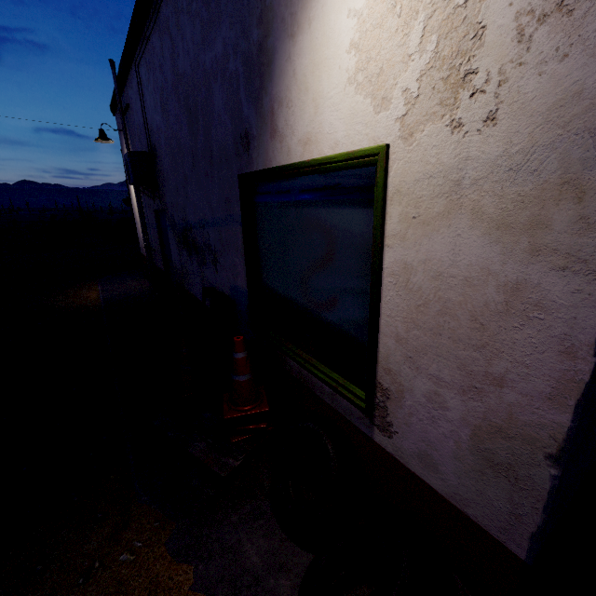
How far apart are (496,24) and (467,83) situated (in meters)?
0.17

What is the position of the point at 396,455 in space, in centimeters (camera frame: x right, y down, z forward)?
(60, 96, 182)

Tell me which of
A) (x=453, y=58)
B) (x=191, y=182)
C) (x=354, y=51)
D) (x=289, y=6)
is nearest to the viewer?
(x=453, y=58)

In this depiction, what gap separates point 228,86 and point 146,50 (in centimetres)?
323

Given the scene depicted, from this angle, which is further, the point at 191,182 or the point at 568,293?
the point at 191,182

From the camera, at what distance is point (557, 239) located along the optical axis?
985mm

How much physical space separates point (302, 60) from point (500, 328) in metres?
1.86

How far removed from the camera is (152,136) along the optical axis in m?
5.39

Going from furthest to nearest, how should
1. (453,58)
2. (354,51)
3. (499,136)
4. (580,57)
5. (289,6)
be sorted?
(289,6), (354,51), (453,58), (499,136), (580,57)

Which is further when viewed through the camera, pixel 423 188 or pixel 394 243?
pixel 394 243

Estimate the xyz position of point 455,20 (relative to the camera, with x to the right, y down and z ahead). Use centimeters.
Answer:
(58, -102, 110)

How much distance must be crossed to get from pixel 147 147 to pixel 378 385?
6.41m

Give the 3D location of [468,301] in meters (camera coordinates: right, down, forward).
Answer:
(0.73, 0.01, 1.27)

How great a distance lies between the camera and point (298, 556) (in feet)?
6.64

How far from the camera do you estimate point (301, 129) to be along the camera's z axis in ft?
6.38

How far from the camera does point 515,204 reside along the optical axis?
1.06m

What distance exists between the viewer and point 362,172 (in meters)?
1.67

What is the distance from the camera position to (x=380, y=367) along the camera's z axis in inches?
70.0

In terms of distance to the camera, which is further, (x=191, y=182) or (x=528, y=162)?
(x=191, y=182)

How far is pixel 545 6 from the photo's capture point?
35.4 inches

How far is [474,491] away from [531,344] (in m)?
0.82

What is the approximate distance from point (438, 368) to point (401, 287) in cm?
43

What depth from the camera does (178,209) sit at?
4.91m
